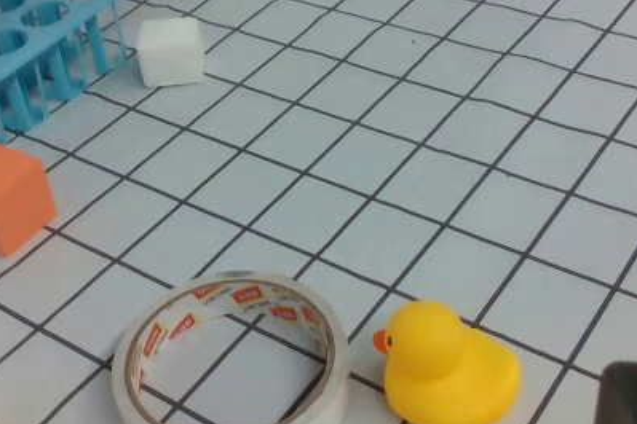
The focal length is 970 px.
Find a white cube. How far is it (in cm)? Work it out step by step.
Position in the image: (171, 43)
Opposite edges: (138, 54), (203, 49)
Span in the image = √((203 − 138)² + (54 − 49)²) = 65 px
Real span ≈ 3.8 cm
Depth = focal length × real span ÷ span in the image = 970 × 3.8 ÷ 65 = 56.7 cm
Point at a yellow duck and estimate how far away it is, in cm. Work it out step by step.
Position in the image: (451, 375)
Opposite edges: (381, 331), (501, 415)
Span in the image = √((501 − 381)² + (415 − 331)²) = 146 px
Real span ≈ 5.4 cm
Depth = focal length × real span ÷ span in the image = 970 × 5.4 ÷ 146 = 35.9 cm
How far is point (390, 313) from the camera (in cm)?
41.4
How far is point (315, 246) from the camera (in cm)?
45.3
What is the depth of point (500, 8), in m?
0.62
